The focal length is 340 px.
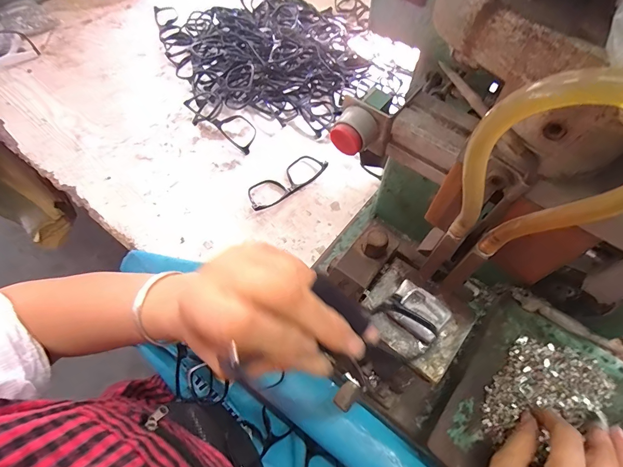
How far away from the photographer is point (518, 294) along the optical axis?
1.276ft

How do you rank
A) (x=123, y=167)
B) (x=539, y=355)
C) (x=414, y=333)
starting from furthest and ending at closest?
(x=123, y=167)
(x=539, y=355)
(x=414, y=333)

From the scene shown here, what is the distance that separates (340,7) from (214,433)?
89.3cm

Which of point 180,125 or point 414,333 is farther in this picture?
point 180,125

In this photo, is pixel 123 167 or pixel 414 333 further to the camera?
pixel 123 167

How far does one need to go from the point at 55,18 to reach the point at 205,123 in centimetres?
52.7

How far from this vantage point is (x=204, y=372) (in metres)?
0.456

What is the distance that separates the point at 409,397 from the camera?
0.370m

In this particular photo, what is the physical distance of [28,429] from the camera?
0.201 metres

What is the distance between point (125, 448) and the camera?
0.228 meters

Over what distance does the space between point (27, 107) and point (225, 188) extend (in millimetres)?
463

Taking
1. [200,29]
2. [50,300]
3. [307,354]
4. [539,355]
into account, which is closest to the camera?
[307,354]

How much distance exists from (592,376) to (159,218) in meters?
0.603

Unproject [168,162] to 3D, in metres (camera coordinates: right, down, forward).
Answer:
(-0.257, -0.128, 0.614)

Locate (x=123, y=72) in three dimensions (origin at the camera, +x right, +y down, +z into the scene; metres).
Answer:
(-0.405, -0.348, 0.733)

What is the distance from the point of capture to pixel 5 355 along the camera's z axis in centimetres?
25.9

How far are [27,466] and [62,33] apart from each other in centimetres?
93.9

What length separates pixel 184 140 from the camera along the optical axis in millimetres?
639

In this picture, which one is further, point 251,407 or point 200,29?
point 200,29

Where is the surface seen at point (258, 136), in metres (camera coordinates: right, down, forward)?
(-0.098, -0.180, 0.628)

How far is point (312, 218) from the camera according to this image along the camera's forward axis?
1.803 feet

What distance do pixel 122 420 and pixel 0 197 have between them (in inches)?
39.19

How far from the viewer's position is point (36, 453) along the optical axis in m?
0.195
